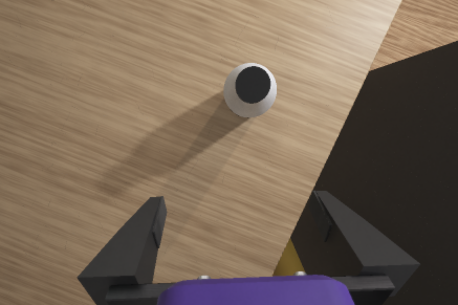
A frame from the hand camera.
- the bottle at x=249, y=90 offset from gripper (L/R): Right by 0.017 m
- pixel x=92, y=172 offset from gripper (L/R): Left by 0.219 m
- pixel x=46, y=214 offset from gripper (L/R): Left by 0.310 m
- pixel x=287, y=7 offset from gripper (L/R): Right by 0.091 m
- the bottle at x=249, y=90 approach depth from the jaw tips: 0.097 m
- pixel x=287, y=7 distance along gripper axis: 0.289 m
